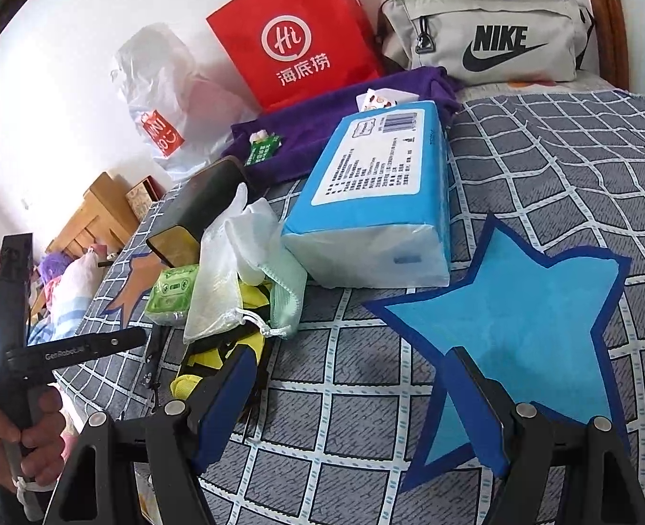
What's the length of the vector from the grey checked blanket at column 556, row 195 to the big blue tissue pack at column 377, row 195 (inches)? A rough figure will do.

5 inches

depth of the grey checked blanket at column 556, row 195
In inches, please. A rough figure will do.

6 inches

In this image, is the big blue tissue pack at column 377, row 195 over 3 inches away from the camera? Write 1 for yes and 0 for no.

1

